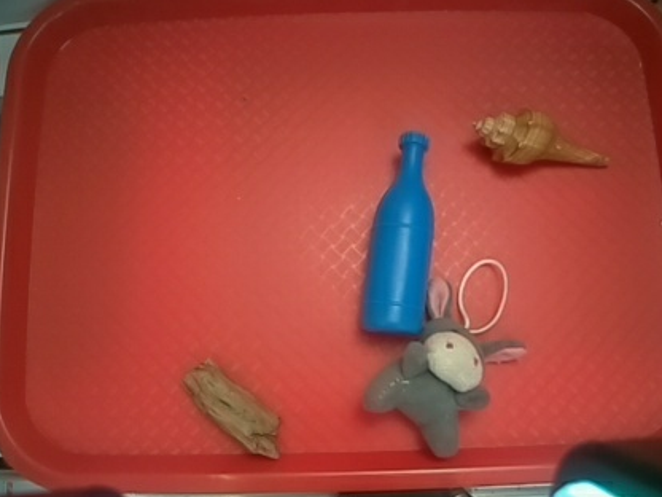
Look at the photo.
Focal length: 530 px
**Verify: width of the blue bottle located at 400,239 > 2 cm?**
Yes

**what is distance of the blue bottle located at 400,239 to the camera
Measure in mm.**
About 268 mm from the camera.

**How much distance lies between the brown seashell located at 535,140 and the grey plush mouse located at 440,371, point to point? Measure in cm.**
Just about 13.6 cm.

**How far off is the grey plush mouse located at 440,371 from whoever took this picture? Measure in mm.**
252 mm.

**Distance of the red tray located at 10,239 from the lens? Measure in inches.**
Roughly 11.0 in.

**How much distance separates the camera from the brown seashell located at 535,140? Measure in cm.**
Its depth is about 27.9 cm.

